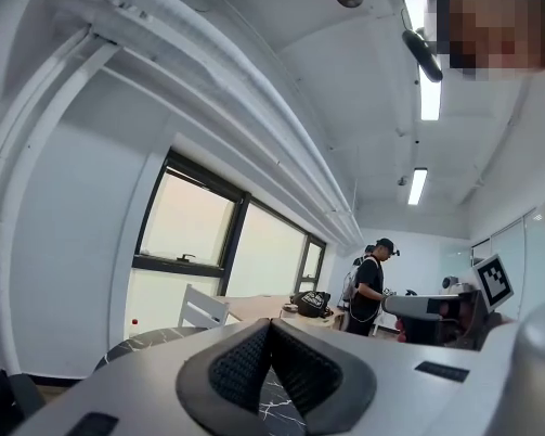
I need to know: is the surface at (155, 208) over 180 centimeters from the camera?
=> No
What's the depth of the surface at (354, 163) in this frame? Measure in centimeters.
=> 302.7
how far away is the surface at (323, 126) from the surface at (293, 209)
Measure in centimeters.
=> 152.1
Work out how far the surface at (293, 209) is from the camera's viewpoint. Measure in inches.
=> 80.5
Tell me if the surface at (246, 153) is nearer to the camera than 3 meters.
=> Yes
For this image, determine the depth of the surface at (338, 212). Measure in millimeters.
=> 2212
